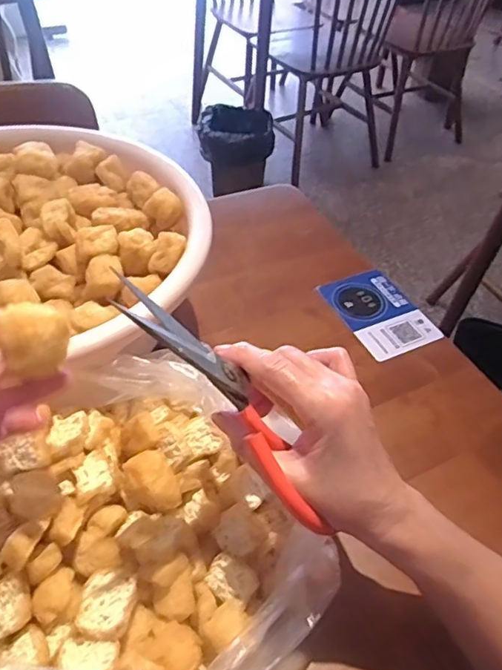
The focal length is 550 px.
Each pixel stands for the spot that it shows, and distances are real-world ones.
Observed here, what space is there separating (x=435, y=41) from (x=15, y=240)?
2520mm

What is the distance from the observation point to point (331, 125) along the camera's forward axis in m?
2.73

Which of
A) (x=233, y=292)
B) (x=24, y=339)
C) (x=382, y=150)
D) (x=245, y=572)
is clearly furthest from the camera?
(x=382, y=150)

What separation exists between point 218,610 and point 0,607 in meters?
0.13

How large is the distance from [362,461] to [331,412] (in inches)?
1.37

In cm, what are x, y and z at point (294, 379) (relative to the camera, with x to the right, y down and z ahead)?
(2.5, 2.6, 32.2)

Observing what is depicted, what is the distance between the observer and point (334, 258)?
2.224 ft

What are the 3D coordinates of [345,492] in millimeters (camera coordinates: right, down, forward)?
(55, 90, 316)

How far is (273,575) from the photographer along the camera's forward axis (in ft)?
1.26

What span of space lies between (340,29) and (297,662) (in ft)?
7.09

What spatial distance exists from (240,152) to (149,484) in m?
1.94

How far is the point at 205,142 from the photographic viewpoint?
208.7 centimetres

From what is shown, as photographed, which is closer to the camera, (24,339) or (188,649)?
(24,339)

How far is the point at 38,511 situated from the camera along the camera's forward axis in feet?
1.09

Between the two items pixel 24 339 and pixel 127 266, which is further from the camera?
pixel 127 266

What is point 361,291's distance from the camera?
64.1 cm

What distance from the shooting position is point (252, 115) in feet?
6.83

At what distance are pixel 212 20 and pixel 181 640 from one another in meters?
2.80

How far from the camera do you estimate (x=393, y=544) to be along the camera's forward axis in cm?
32.4

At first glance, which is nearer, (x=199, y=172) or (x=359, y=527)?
(x=359, y=527)

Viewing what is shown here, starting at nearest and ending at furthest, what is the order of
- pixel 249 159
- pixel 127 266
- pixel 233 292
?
1. pixel 127 266
2. pixel 233 292
3. pixel 249 159

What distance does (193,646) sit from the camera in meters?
0.34

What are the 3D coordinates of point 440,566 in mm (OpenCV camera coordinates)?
(111, 136, 322)
